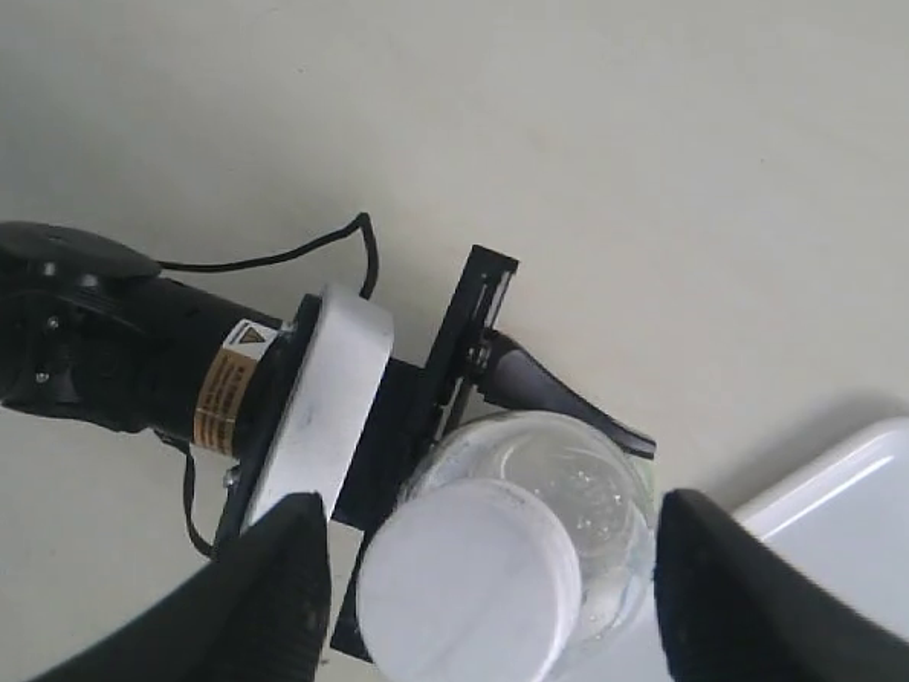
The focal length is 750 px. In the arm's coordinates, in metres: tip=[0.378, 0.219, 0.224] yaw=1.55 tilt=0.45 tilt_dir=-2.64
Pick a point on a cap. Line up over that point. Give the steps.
Cap: at (466, 597)
Where the gripper would land: (509, 533)
Gap right in the picture ~ -0.008 m
Gap up in the picture ~ -0.011 m
Picture right, in the arm's axes = (cos(yaw), sin(yaw)) = (cos(1.55), sin(1.55)) = (0.021, 1.000)
Picture up, in the arm's axes = (-sin(yaw), cos(yaw)) = (-1.000, 0.021)
Move = gap right * picture right + gap up * picture up = -0.008 * (0.021, 1.000) + (-0.011) * (-1.000, 0.021) = (0.011, -0.008) m
New position = tip + move = (0.378, 0.219) + (0.011, -0.008) = (0.389, 0.211) m
Length of the move = sqrt(0.011**2 + (-0.008)**2) = 0.014 m
Lined up to begin with (within 0.02 m)? 0.014 < 0.02, so yes
